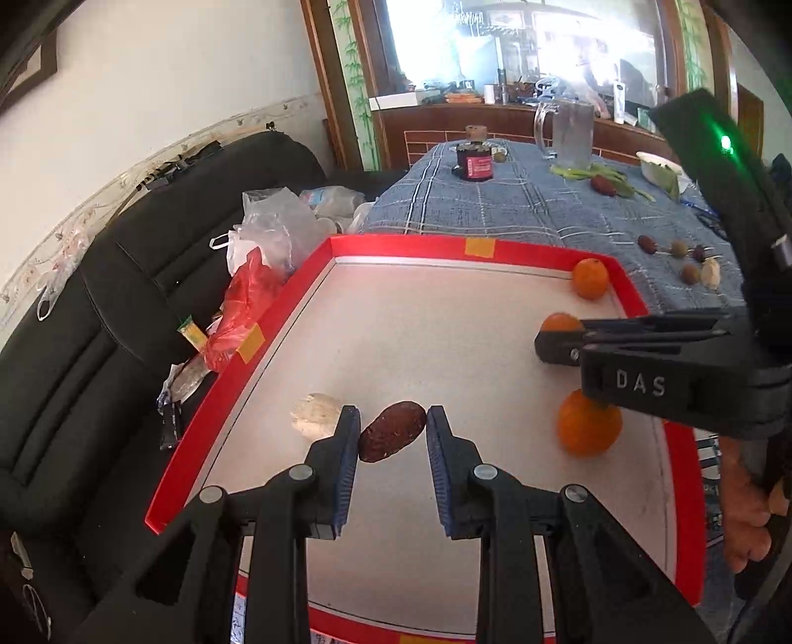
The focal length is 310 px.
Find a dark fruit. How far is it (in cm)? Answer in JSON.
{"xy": [400, 423], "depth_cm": 11.4}
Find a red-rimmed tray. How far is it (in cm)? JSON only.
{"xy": [380, 320], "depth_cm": 21.3}
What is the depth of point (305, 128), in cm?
127.5
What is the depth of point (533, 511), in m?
0.065
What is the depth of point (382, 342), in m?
0.198
